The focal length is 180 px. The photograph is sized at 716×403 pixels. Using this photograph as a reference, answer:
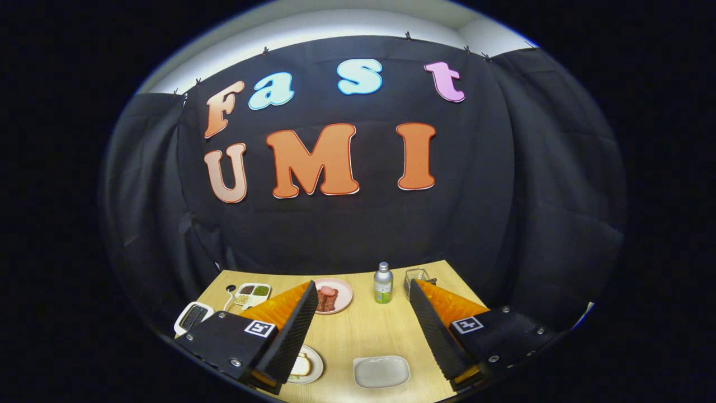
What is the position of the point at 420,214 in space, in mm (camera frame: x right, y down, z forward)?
(233, 24, 718)

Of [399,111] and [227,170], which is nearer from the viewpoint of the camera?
[399,111]

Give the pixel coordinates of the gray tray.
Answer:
[381,371]

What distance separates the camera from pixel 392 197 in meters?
0.70

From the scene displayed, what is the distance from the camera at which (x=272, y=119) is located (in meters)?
0.59

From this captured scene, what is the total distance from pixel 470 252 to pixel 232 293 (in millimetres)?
1102

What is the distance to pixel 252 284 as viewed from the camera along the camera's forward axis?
61.8 cm

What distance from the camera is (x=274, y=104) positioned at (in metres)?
0.57

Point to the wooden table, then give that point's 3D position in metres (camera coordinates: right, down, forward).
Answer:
(369,330), at (0.018, 0.410, 0.428)

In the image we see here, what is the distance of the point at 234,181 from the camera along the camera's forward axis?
2.260 ft

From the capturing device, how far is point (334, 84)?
1.811 ft

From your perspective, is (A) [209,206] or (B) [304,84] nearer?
(B) [304,84]

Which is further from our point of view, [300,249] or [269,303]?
[300,249]

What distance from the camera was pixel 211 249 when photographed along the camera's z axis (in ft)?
2.71

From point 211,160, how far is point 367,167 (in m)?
0.78

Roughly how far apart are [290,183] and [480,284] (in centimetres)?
112.1

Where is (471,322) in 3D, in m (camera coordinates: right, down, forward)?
(0.055, 0.066, 0.063)

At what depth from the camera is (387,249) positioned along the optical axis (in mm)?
769

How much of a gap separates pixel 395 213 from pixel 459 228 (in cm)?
31.3
